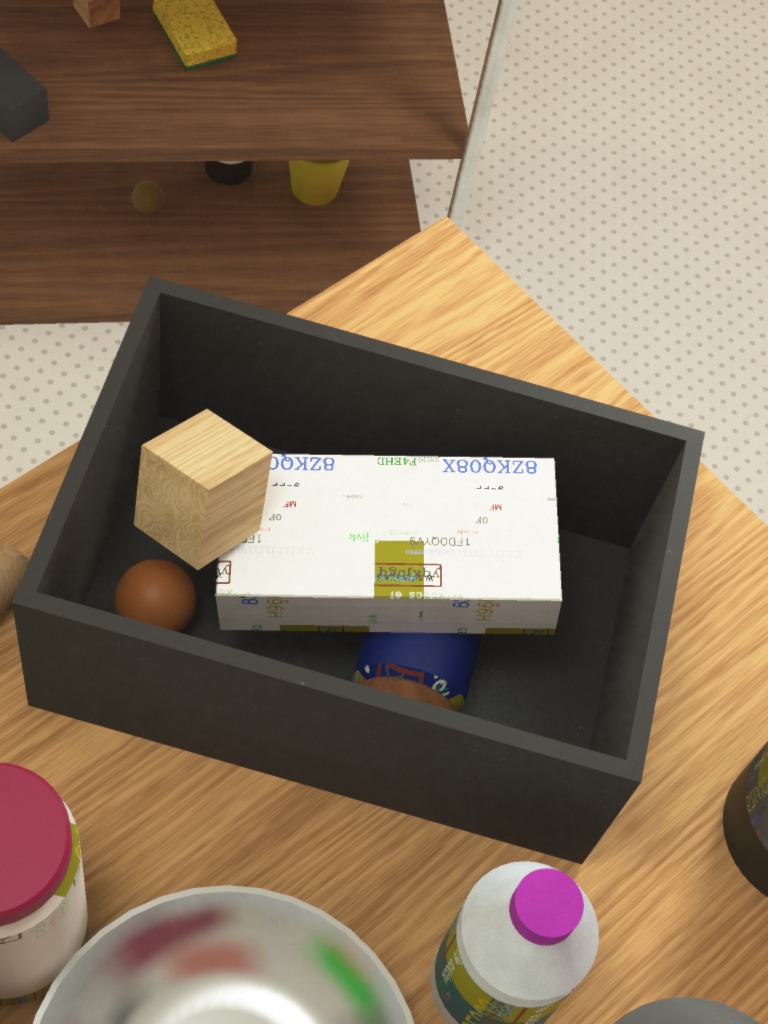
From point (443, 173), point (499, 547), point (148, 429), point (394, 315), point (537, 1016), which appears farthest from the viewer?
point (443, 173)

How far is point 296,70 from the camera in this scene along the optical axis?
70.74 inches

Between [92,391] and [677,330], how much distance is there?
72.3cm

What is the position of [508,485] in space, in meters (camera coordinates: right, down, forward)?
(0.064, -0.014, 0.846)

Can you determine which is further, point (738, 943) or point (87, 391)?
point (87, 391)

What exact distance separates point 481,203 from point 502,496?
134.2cm

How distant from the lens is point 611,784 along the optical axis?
0.765m

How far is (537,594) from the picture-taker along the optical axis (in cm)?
81.3

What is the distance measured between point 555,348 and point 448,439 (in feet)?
0.490

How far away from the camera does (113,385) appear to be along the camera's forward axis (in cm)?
82.7

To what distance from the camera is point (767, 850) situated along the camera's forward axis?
831mm

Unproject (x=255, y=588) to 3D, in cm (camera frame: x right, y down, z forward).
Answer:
(-6.3, 3.8, 81.2)

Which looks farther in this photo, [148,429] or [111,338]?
[111,338]

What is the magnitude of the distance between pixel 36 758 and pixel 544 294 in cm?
133.2

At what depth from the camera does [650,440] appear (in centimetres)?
86.0

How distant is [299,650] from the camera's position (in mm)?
896

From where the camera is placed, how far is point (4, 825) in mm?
689
